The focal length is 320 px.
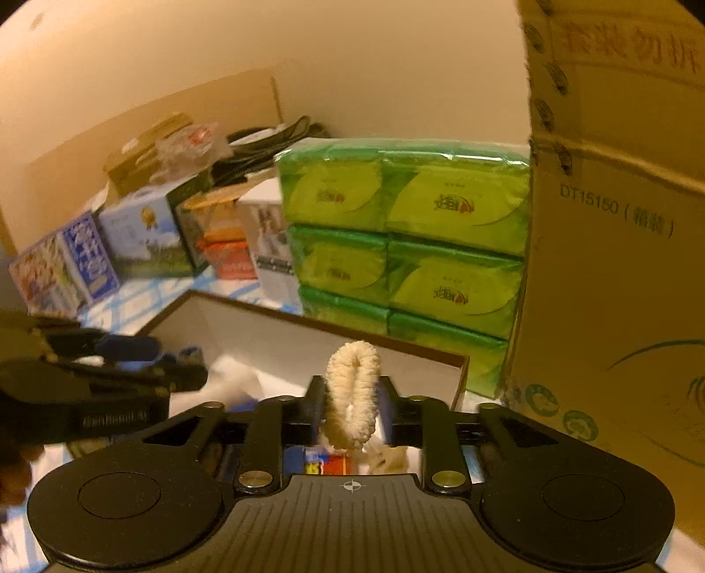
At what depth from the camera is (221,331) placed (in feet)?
1.32

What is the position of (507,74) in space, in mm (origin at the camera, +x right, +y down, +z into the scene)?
(370, -543, 575)

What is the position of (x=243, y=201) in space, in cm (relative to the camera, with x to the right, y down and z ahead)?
(-15.8, -14.9, 44.8)

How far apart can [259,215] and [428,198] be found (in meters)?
0.26

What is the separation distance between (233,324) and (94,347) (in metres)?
0.21

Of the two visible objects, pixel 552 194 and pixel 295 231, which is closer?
pixel 552 194

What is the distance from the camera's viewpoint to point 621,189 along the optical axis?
0.13 metres

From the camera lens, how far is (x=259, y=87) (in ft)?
4.46

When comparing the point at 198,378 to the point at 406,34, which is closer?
the point at 198,378

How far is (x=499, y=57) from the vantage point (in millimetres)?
563

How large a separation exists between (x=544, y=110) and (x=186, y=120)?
54.87 inches

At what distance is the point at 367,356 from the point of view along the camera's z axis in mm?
146

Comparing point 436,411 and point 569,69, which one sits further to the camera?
point 569,69

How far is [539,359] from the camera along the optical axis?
0.25 meters

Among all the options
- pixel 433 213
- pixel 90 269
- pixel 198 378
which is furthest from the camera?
pixel 90 269

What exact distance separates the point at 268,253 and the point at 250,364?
16.7 centimetres

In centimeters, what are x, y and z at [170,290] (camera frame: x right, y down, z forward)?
(-39.4, -2.9, 64.2)

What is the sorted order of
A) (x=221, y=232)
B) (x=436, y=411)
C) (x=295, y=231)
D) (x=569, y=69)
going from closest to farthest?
(x=436, y=411)
(x=569, y=69)
(x=295, y=231)
(x=221, y=232)

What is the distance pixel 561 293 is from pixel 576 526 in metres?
0.21

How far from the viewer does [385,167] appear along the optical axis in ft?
0.90

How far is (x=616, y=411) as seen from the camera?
188mm

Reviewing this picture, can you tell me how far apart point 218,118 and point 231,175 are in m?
0.56

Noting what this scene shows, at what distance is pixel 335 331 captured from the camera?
11.54 inches
